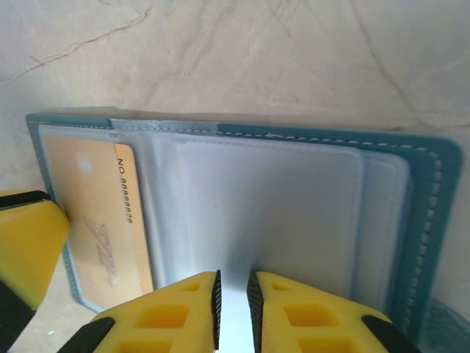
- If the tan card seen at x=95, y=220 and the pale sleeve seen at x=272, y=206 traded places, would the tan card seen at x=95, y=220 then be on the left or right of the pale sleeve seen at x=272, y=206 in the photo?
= right
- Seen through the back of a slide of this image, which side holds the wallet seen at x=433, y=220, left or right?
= left
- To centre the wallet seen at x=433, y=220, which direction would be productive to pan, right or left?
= right
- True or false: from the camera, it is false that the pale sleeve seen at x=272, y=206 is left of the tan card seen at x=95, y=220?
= true
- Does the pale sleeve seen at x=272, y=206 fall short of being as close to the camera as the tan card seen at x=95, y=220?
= no
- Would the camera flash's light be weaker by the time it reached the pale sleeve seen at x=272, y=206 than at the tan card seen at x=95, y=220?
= no
